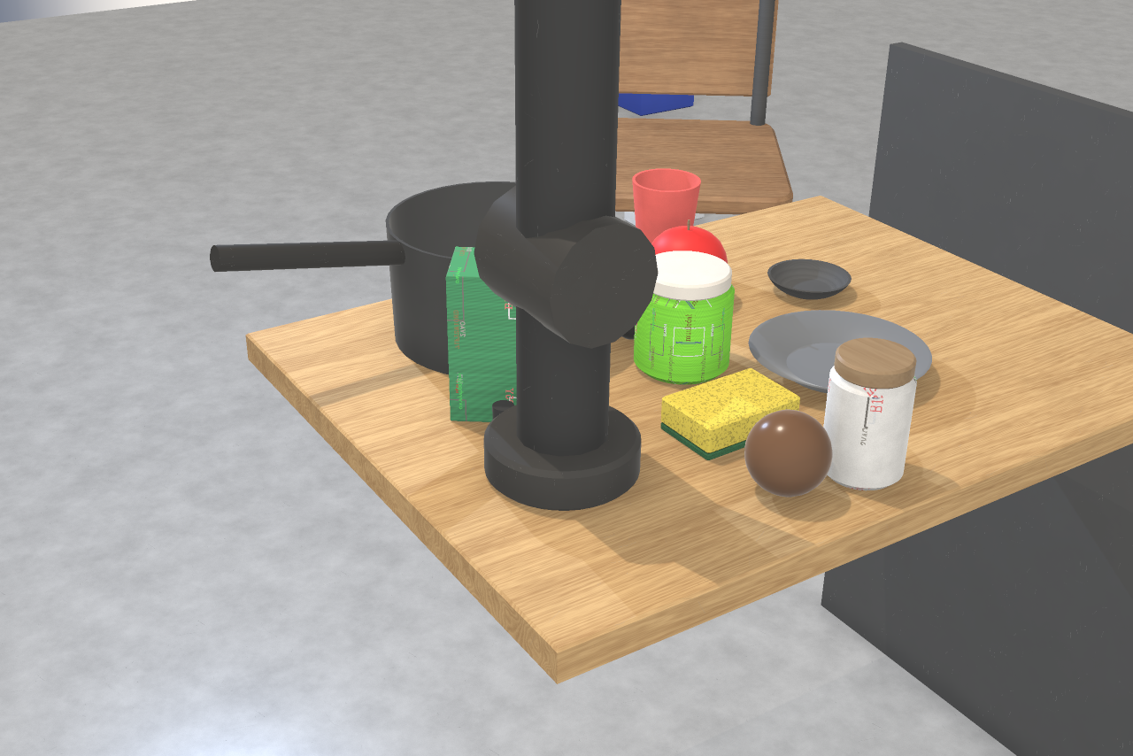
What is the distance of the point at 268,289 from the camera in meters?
2.978

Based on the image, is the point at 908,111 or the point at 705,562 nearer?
the point at 705,562

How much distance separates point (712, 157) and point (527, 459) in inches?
56.70

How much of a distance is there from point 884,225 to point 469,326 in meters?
0.645

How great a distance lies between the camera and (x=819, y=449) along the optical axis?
102.4cm

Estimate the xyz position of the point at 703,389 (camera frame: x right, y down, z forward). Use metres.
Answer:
(0.114, 0.009, 1.147)

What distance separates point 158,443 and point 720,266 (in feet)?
4.833

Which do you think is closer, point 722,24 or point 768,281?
point 768,281

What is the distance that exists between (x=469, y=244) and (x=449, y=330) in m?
0.264

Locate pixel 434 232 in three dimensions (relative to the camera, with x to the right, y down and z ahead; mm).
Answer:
(-129, -142, 1337)

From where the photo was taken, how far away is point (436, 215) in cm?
133.1

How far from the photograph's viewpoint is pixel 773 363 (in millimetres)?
1230

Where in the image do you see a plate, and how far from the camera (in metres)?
(817, 340), 1.288 metres

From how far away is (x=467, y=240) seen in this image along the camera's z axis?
136.0 cm

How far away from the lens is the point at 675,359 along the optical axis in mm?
1201

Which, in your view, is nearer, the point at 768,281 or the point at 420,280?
the point at 420,280

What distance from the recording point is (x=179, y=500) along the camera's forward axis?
7.341ft

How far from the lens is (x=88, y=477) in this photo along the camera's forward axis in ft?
7.533
